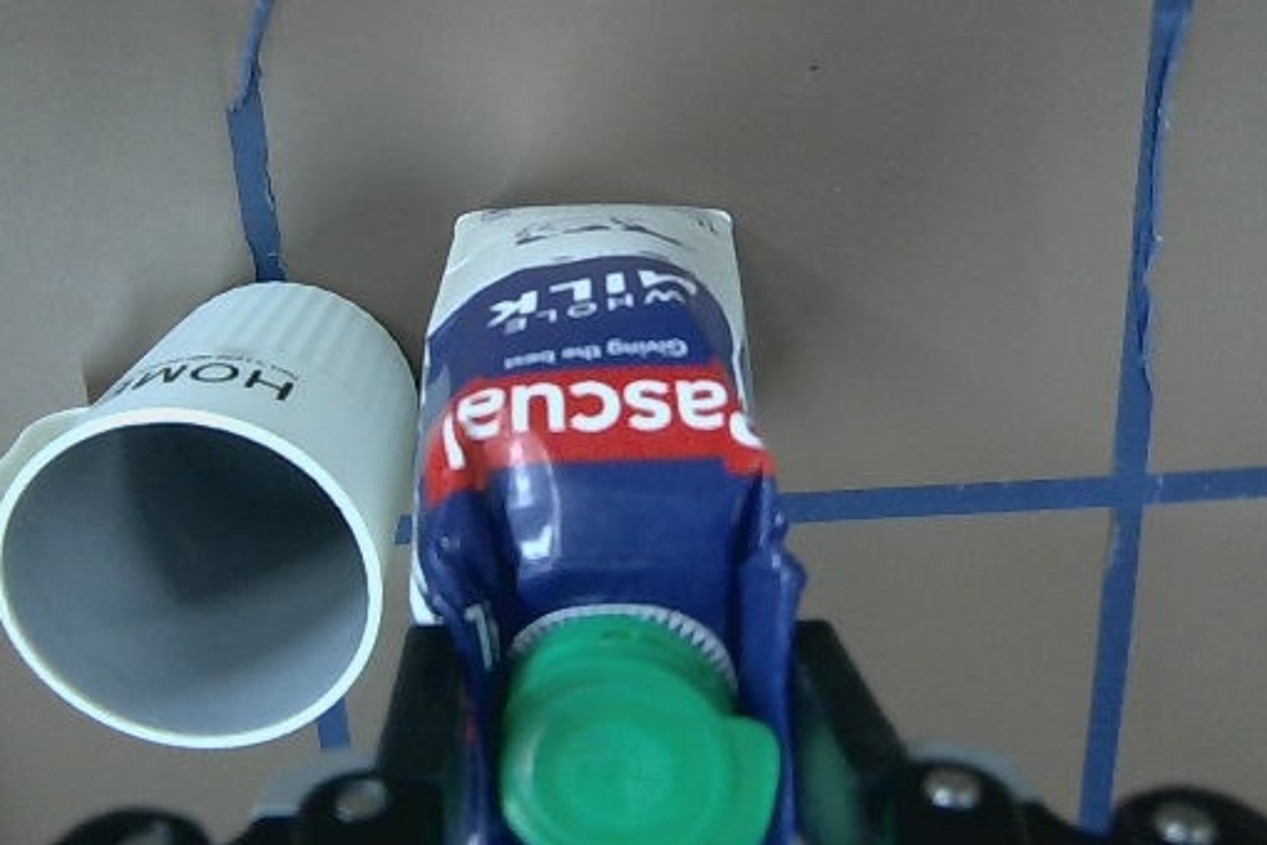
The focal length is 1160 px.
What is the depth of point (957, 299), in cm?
32.2
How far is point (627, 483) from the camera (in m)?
0.14
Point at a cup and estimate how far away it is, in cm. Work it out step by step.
Location: (175, 543)
Edges: (53, 688), (399, 353)
Size in pixels = √((399 - 53)² + (688 - 353)²) = 482 px
Actual size ≈ 11.6 cm
Depth = focal length · actual size / size in pixels = 1160 · 11.6 / 482 = 27.9 cm
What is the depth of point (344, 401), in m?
0.27
